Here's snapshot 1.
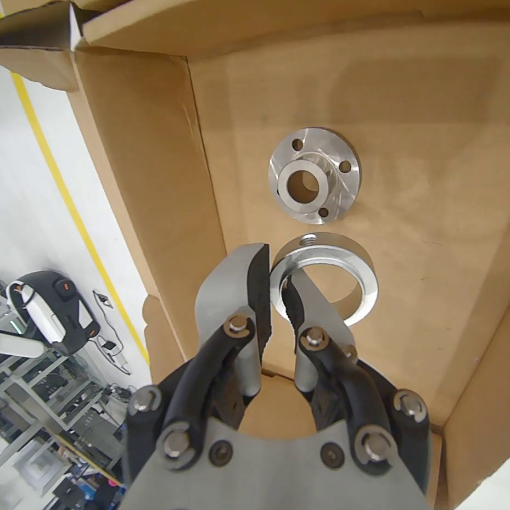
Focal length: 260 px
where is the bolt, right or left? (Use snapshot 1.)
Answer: left
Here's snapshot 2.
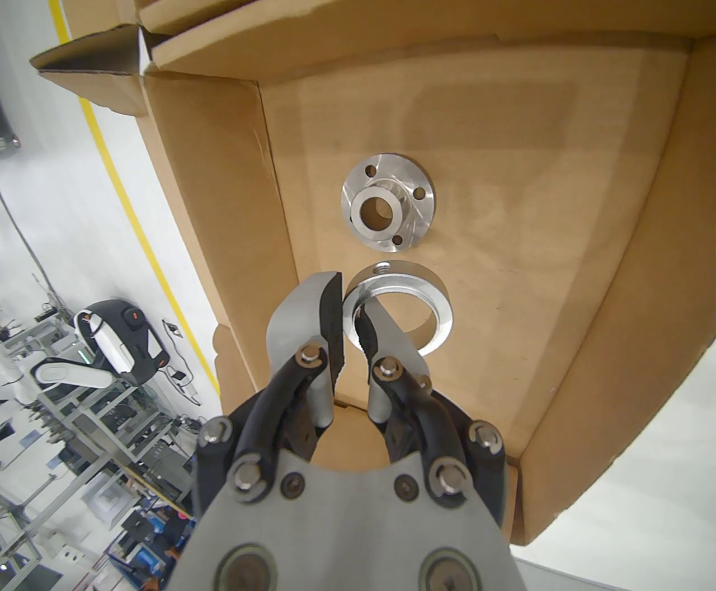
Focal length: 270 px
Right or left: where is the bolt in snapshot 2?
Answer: left
